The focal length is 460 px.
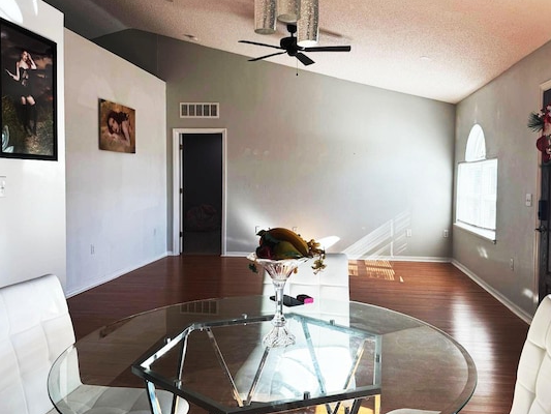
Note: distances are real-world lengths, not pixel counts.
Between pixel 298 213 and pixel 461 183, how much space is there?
2572mm

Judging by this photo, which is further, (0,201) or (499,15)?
(499,15)

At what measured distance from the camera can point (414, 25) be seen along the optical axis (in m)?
4.12

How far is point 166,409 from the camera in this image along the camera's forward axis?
1.76 m

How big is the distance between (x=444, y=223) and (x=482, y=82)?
8.20ft

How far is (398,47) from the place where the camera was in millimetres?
4909

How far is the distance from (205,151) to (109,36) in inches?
134

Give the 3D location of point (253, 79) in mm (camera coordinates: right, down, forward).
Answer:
(-349, -2073, 7481)

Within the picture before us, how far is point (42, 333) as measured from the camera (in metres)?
1.85

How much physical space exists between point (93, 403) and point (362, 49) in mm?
4812

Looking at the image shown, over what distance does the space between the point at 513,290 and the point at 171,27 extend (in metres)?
5.67

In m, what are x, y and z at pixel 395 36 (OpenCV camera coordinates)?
(1.21, -1.72, 4.57)

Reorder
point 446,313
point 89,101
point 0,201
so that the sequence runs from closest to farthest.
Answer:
point 0,201, point 446,313, point 89,101

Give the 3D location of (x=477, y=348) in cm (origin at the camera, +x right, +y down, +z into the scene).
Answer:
(158, 110, 359)

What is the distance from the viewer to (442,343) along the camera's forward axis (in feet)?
6.23

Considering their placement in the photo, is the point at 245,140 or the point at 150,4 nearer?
the point at 150,4

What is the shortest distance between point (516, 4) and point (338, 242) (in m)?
4.82

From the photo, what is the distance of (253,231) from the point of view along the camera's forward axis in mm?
7612

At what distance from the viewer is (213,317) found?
89.1 inches

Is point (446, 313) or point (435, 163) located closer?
point (446, 313)

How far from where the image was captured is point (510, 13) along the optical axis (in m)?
3.40

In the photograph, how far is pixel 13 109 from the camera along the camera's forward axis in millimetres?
2974

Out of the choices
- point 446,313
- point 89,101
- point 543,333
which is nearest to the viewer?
point 543,333
